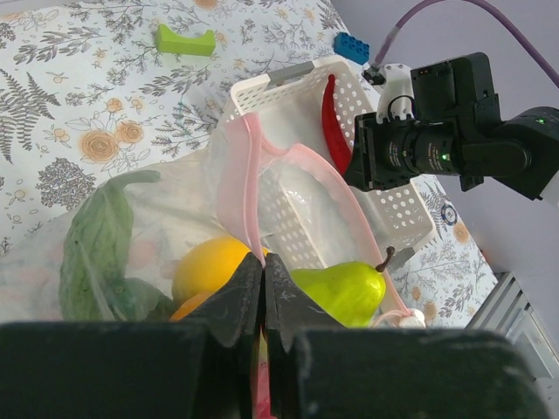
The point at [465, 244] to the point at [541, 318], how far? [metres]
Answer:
My estimate is 0.235 m.
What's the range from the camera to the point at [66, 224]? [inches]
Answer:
About 15.5 in.
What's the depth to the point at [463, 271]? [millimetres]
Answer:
It's 683 mm away.
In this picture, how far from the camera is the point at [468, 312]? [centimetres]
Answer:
It's roughly 66.2 cm from the lens.
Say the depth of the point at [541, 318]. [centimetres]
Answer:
It's roughly 75.1 cm from the lens.
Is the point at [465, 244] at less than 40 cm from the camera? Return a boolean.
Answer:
False
